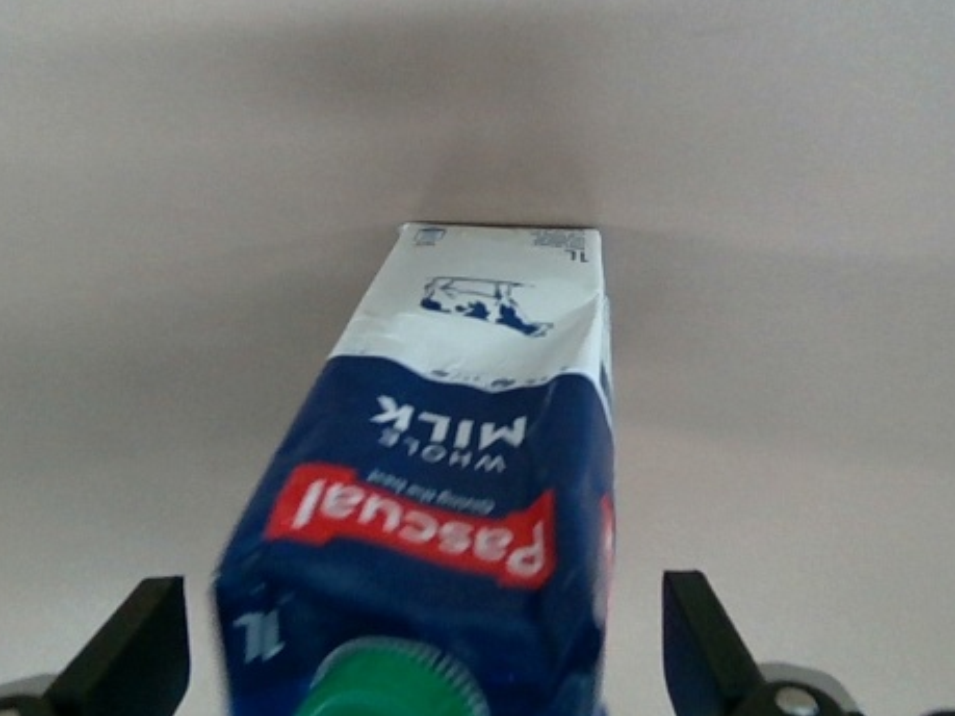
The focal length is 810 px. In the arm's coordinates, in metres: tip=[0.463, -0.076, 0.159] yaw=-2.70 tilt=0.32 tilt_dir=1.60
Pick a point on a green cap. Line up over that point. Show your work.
Green cap: pixel (394, 714)
Spot straight below the gripper: (426, 585)
Error right in the image ≈ 0.000 m
Error up in the image ≈ 0.000 m
Image right, in the arm's axes = (cos(yaw), sin(yaw)) = (cos(-2.70), sin(-2.70)) = (-0.904, -0.427)
Image up, in the arm's axes = (-sin(yaw), cos(yaw)) = (0.427, -0.904)
Move = error right × image right + error up × image up = 0.000 × (-0.904, -0.427) + 0.000 × (0.427, -0.904) = (0.000, 0.000) m
Target = tip + move = (0.463, -0.076) + (0.000, 0.000) = (0.463, -0.076) m
Length of the move = √(0.000² + 0.000²) = 0.000 m
Lined up before moving (within 0.02 m)? 0.000 < 0.02, so yes
